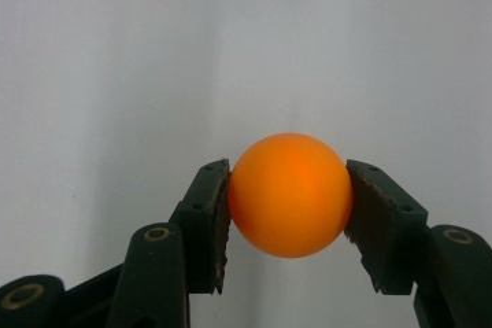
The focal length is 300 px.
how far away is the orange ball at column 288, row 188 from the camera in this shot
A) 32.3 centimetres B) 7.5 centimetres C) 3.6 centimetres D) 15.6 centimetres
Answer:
B)
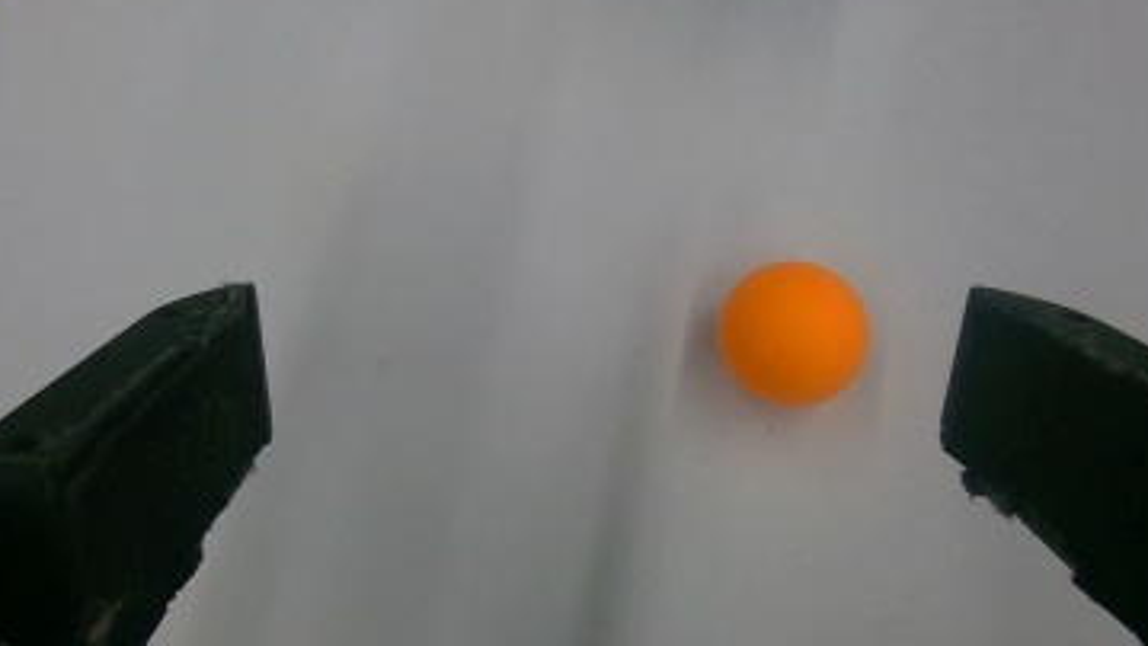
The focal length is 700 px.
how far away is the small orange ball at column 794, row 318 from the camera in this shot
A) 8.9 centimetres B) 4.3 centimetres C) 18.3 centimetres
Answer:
C)
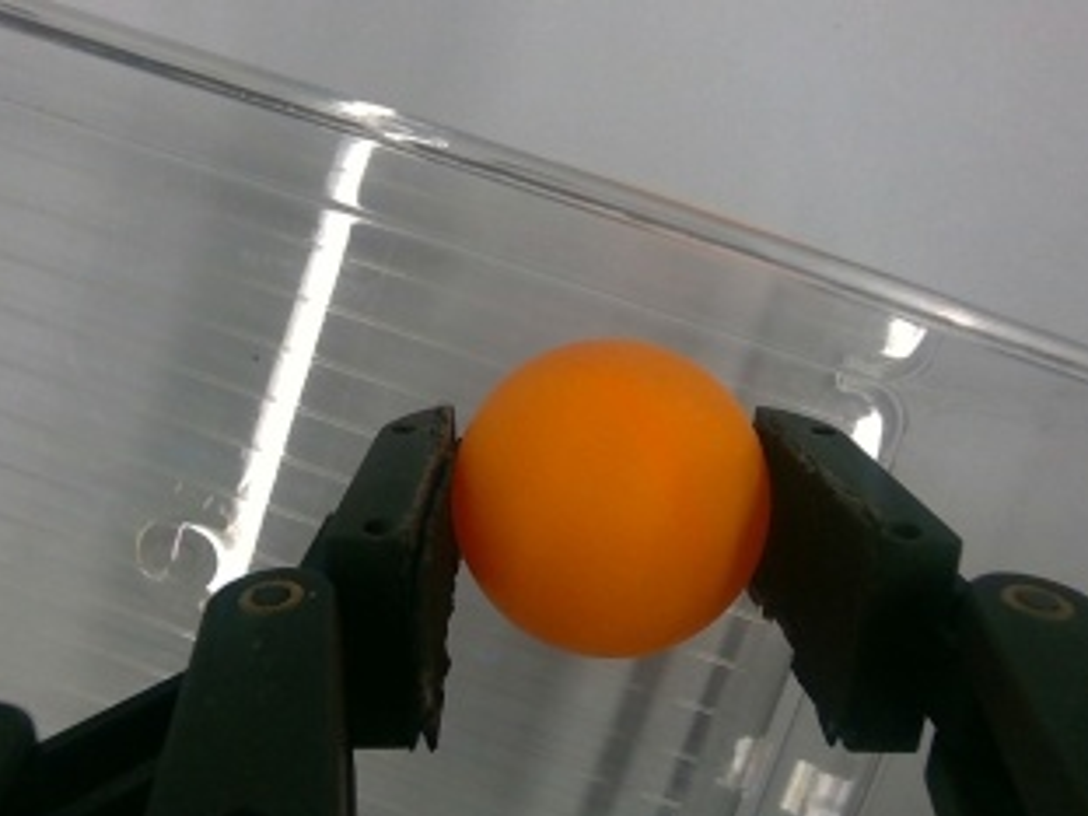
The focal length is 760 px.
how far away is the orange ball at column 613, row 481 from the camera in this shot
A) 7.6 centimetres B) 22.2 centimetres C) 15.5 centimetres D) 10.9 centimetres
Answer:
A)
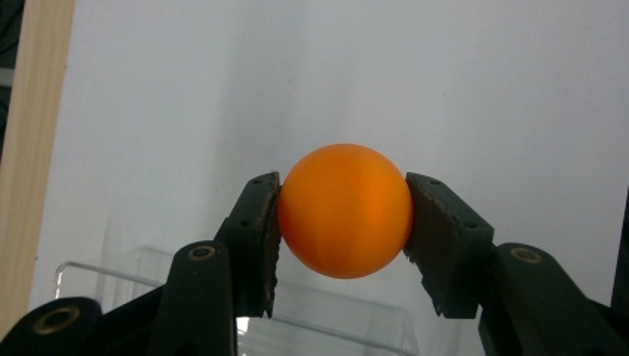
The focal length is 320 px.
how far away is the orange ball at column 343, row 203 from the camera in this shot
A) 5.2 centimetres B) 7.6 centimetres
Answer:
B)
